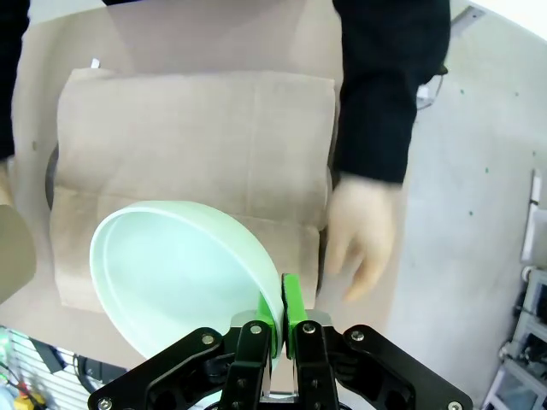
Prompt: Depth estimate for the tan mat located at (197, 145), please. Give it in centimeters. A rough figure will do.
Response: 39

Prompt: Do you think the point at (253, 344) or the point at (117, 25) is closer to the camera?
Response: point at (253, 344)

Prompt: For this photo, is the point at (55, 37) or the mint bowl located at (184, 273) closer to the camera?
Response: mint bowl located at (184, 273)

